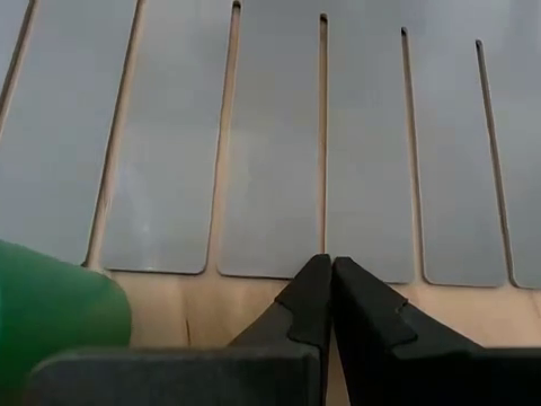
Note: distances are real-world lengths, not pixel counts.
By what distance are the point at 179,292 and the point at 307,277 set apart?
0.124ft

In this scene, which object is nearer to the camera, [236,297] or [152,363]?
[152,363]

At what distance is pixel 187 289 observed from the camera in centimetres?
10.3

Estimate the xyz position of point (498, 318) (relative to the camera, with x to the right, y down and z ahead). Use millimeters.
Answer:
(72, 36, 109)

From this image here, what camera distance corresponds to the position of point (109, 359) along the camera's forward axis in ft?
0.117

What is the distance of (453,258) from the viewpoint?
111 mm

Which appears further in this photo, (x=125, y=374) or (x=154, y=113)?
(x=154, y=113)

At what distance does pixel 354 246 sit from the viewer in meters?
0.110

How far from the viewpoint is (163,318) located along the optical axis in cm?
10.1

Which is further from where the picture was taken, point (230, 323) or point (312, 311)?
point (230, 323)

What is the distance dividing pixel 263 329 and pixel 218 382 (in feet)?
0.090

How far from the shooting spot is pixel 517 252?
11.4cm

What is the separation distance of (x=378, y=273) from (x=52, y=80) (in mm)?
113

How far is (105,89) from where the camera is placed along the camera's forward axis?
11.3cm

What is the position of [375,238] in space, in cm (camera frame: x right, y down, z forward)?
(3.3, 1.1, 11.1)

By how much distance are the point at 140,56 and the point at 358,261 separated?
0.092 meters

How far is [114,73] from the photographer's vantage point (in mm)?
114
